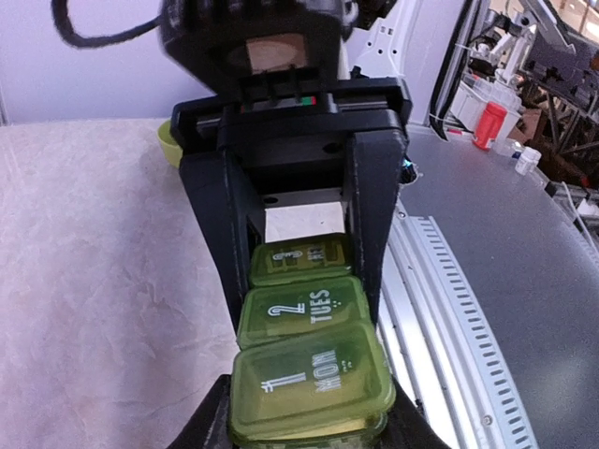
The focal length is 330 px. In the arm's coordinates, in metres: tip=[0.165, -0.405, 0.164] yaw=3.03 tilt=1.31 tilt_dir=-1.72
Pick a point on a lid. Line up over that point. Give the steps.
Lid: pixel (277, 312)
Where the gripper would land: (304, 388)
Error right in the picture: about -0.010 m
Error up in the picture: about 0.019 m
Picture right, in the arm's axes = (cos(yaw), sin(yaw)) = (cos(3.03), sin(3.03)) = (-0.994, 0.111)
Picture up, in the arm's axes = (-sin(yaw), cos(yaw)) = (-0.111, -0.994)
Move = error right * picture right + error up * picture up = -0.010 * (-0.994, 0.111) + 0.019 * (-0.111, -0.994) = (0.008, -0.020) m
New position = tip + move = (0.165, -0.405) + (0.008, -0.020) = (0.173, -0.425) m
Length of the move = sqrt(0.008^2 + (-0.020)^2) = 0.022 m
Lined up already (within 0.02 m)? 0.022 >= 0.02, so no
